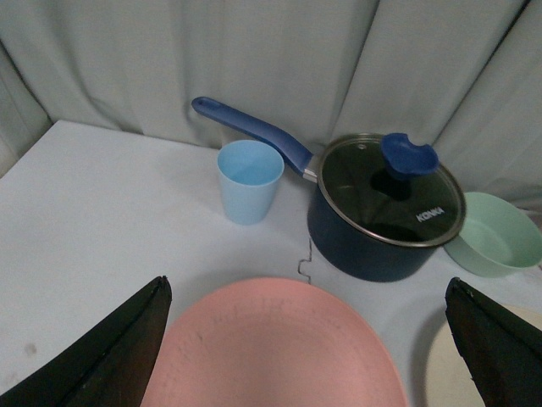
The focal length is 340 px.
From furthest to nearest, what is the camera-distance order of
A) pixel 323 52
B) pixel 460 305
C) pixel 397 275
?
pixel 397 275, pixel 323 52, pixel 460 305

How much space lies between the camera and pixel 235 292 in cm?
34.4

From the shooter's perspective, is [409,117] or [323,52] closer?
[323,52]

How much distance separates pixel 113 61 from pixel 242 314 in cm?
33.1

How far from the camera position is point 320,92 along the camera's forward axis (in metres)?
0.389

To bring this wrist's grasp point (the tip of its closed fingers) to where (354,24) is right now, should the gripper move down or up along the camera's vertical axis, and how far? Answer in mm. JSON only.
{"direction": "up", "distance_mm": 200}

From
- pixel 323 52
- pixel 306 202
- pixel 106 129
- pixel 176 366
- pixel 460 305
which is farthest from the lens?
pixel 106 129

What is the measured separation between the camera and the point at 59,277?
356mm

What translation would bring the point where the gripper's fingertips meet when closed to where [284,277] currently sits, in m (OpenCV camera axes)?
(0.007, 0.058, 0.289)

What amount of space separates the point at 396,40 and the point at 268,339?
0.322 metres

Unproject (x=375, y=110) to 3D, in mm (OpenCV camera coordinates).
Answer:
(124, -116, 399)

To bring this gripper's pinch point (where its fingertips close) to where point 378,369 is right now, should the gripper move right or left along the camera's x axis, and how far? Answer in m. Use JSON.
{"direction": "right", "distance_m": 0.092}

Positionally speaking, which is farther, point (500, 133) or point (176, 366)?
point (500, 133)

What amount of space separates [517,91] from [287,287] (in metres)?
0.313

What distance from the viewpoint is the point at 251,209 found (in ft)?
1.310

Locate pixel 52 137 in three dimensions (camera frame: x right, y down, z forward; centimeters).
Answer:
(-31.6, -10.3, 48.6)

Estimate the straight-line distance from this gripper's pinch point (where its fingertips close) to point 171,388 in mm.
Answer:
252

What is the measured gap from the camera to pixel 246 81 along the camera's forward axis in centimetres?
38.9

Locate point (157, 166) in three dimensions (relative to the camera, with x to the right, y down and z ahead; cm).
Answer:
(-15.9, -5.9, 47.4)

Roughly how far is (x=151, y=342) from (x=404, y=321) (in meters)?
0.349

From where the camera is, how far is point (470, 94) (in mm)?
366

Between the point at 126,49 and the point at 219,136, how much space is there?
0.518 ft

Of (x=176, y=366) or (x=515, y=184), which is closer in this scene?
(x=176, y=366)

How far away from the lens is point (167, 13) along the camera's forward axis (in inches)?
13.16

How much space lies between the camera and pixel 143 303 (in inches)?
3.31

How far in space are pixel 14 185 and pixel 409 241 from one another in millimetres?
474

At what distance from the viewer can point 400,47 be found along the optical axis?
0.336 metres
